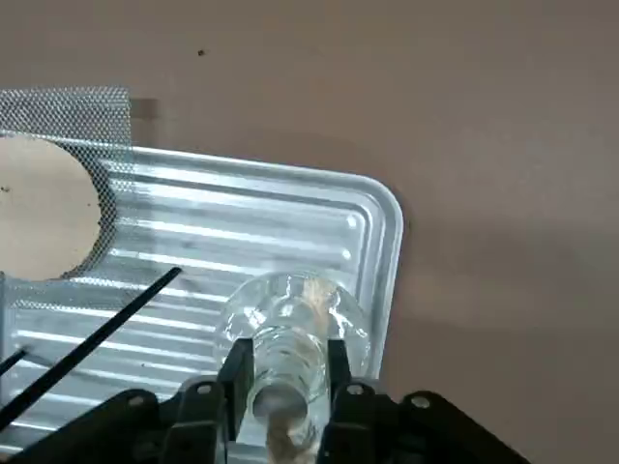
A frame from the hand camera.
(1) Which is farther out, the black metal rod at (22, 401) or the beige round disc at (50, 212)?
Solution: beige round disc
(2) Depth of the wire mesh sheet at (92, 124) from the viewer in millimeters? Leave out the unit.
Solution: 213
